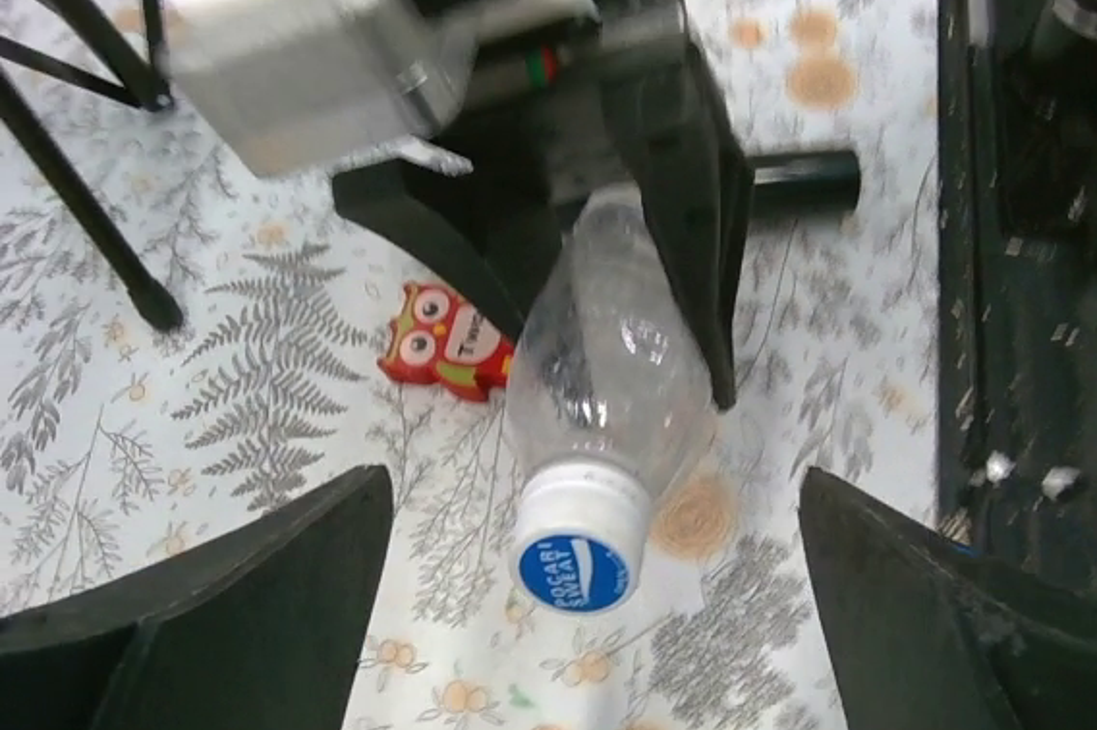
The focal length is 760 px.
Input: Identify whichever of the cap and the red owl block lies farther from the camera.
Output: The red owl block
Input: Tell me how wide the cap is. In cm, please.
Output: Approx. 2.9 cm
